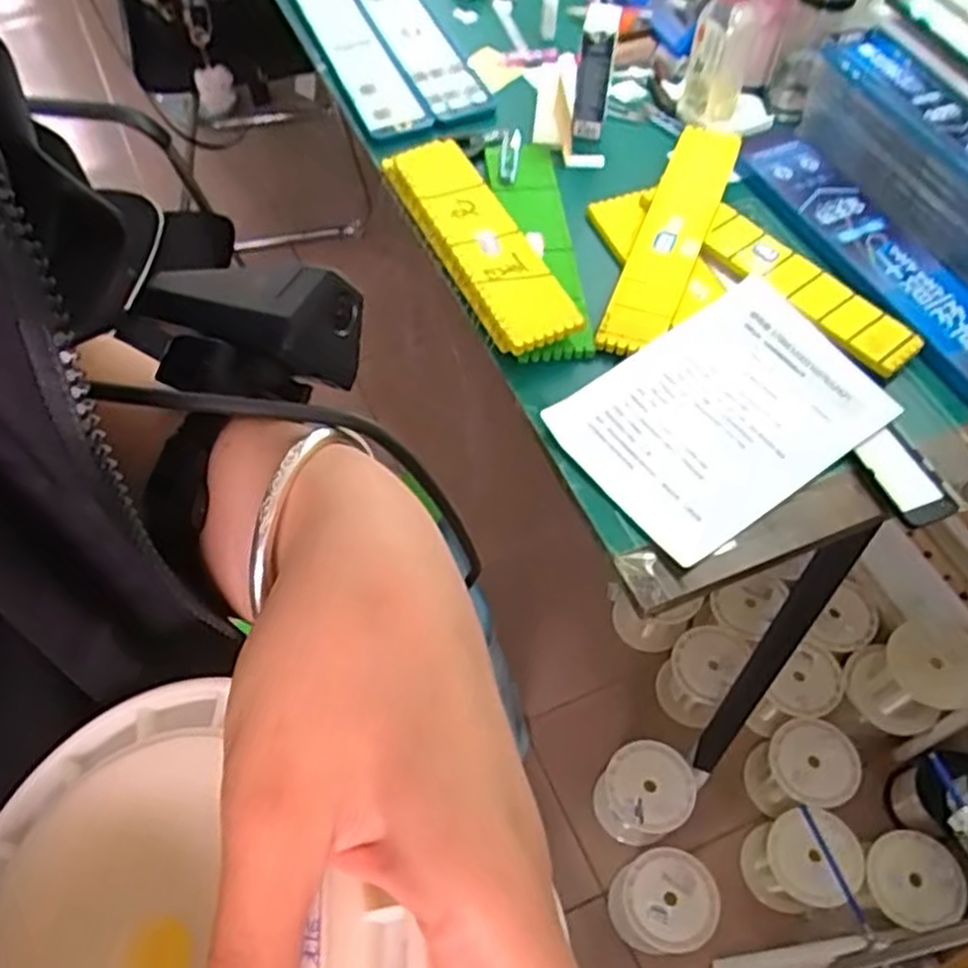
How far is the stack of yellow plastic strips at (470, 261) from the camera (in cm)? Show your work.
Edge pixels: (410, 149), (548, 345)
Real size ≈ 26.4 cm
Apparent size = √((548 - 410)² + (345 - 149)²) = 240 px
Focal length ≈ 790 px
Depth = focal length · real size / apparent size = 790 · 26.4 / 240 = 86.9 cm
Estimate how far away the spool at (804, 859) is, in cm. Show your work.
Edge pixels: (739, 861), (865, 861)
Real size ≈ 19.0 cm
Apparent size = 865 - 739 = 126 px
Depth = focal length · real size / apparent size = 790 · 19.0 / 126 = 119.1 cm
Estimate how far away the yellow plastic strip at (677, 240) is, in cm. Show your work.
Edge pixels: (710, 129), (626, 356)
Real size ≈ 26.8 cm
Apparent size = √((710 - 626)² + (356 - 129)²) = 242 px
Depth = focal length · real size / apparent size = 790 · 26.8 / 242 = 87.5 cm
